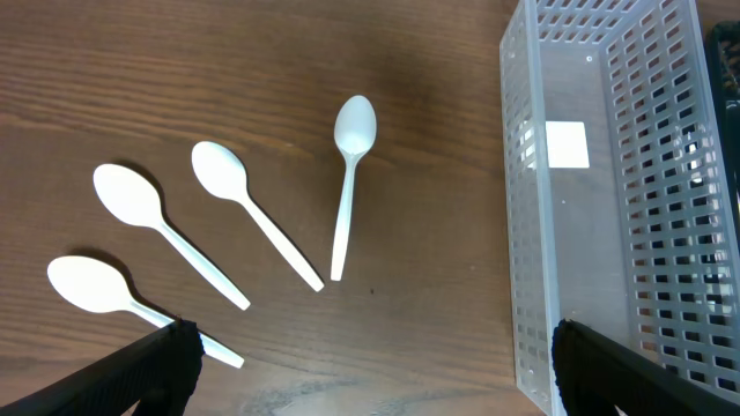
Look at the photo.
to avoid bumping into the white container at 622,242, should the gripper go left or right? Left.
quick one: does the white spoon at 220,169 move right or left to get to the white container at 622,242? Right.
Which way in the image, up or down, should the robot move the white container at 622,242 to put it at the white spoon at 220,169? Up.
